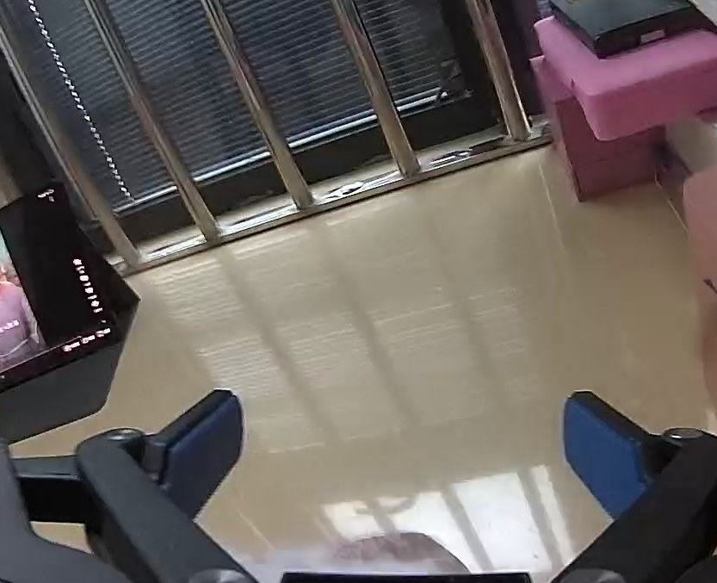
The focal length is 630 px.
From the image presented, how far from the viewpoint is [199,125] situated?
0.746 m

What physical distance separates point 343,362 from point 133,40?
47.2 cm

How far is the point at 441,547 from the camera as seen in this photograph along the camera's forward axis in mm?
321

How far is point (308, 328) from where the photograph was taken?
0.559 meters

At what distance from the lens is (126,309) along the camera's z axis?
72.0 cm

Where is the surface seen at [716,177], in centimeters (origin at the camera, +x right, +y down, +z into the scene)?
(16.4, -5.0, 26.1)

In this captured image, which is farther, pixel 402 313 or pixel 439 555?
pixel 402 313

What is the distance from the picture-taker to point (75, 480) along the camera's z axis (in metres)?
0.083

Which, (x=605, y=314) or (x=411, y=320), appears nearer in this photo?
(x=605, y=314)

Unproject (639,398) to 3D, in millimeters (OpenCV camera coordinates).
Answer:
(161, 64, 345)

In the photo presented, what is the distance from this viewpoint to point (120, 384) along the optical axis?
60.7cm

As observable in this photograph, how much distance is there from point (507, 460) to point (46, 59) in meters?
0.738

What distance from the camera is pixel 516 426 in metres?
0.372

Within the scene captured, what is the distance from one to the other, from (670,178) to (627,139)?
0.053 meters

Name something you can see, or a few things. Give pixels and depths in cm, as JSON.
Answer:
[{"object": "glossy beige floor", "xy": [430, 303], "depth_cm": 51.4}]

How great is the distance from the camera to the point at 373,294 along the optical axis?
0.560 metres

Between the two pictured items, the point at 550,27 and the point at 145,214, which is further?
the point at 145,214

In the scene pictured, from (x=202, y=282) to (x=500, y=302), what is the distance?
0.384 metres
